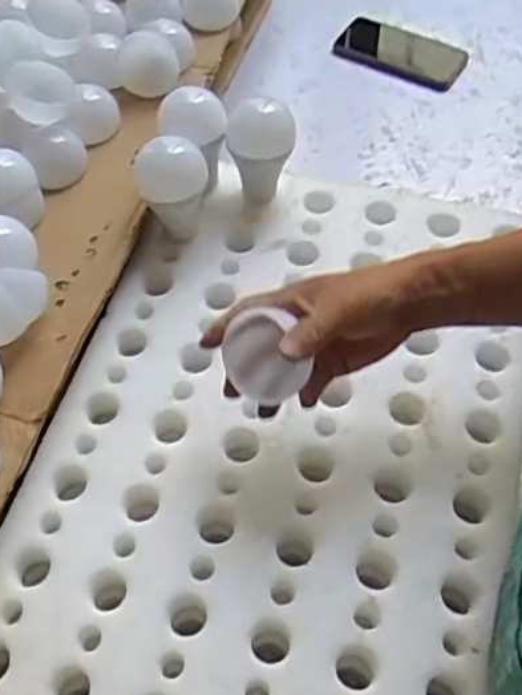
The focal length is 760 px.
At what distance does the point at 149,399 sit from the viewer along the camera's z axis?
645 millimetres

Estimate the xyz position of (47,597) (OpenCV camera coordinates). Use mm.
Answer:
(-155, 182, 543)

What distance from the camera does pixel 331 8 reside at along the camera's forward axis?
3.618 feet

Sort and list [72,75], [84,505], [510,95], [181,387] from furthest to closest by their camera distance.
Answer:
[510,95], [72,75], [181,387], [84,505]

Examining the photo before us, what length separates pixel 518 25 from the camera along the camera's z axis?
110.8cm

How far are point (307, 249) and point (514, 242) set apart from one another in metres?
0.247

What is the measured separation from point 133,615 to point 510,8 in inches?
39.32

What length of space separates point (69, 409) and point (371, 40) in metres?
0.733

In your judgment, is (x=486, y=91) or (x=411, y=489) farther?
(x=486, y=91)

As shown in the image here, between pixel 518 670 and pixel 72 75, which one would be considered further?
pixel 72 75

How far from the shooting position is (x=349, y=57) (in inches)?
40.95

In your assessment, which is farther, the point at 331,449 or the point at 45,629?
the point at 331,449

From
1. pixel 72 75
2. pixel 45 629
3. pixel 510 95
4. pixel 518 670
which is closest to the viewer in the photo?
pixel 518 670

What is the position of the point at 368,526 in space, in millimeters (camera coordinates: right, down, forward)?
(81, 137, 584)

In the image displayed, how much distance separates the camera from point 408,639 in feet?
1.764

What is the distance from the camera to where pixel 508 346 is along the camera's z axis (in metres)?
0.674

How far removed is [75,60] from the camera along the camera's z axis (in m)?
0.802

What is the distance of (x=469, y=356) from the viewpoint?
672mm

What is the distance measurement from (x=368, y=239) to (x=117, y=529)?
1.198 ft

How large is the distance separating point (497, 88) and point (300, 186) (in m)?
0.388

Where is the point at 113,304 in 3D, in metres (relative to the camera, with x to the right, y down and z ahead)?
(-0.134, -0.038, 0.686)

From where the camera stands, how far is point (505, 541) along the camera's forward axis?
1.912 ft

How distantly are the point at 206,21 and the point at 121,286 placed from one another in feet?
1.450
